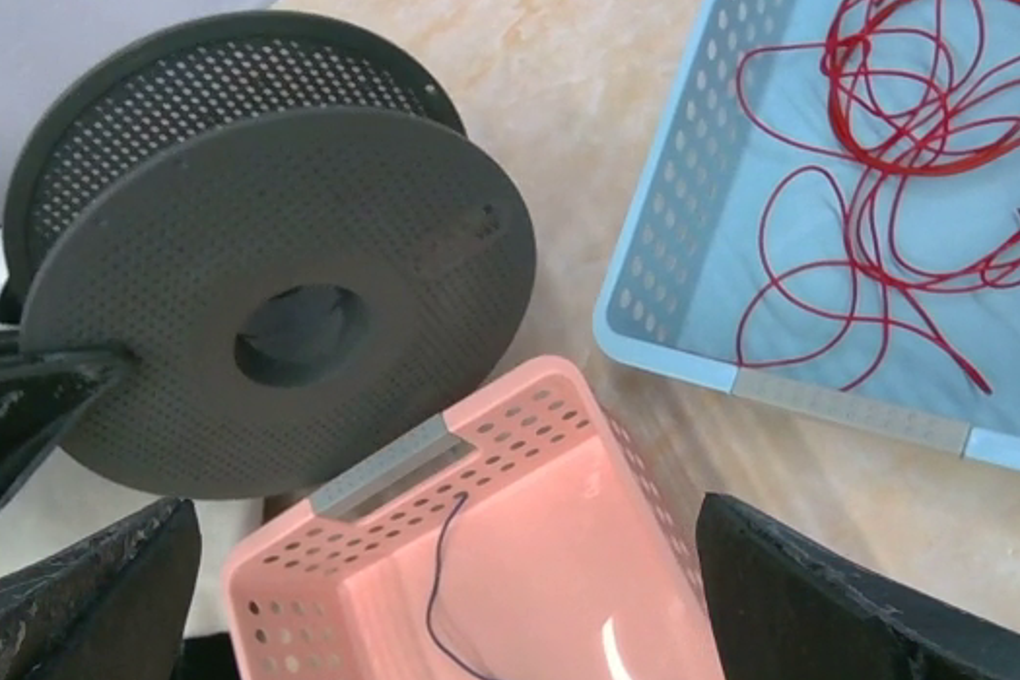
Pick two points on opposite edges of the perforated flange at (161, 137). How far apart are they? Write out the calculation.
Physical size ≈ 14.9 cm
Edges: (7, 196), (398, 49)
Size in the image = √((398 - 7)² + (196 - 49)²) = 418 px
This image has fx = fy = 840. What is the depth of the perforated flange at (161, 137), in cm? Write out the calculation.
Depth = focal length · physical size / size in the image = 840 · 14.9 / 418 = 29.9 cm
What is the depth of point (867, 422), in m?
0.291
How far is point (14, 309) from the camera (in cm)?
38.9
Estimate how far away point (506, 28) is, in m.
0.526
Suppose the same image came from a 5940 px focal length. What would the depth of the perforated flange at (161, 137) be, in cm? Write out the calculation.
Depth = focal length · physical size / size in the image = 5940 · 14.9 / 418 = 211.7 cm
